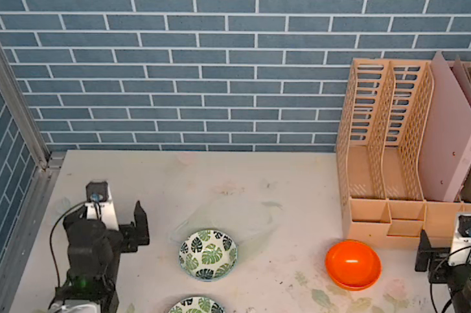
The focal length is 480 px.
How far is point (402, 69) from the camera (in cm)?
107.5
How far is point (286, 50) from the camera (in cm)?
104.1
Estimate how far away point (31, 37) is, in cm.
101.3
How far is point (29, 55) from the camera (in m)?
1.044
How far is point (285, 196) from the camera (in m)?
1.148
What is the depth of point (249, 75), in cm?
109.2
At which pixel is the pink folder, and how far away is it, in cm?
(457, 127), 87.5 cm
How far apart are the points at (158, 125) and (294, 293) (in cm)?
55.0
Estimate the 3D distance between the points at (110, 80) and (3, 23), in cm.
23.7
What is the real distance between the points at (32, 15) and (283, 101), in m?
0.567
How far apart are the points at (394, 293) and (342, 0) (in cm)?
60.5
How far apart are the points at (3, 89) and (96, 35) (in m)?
0.263
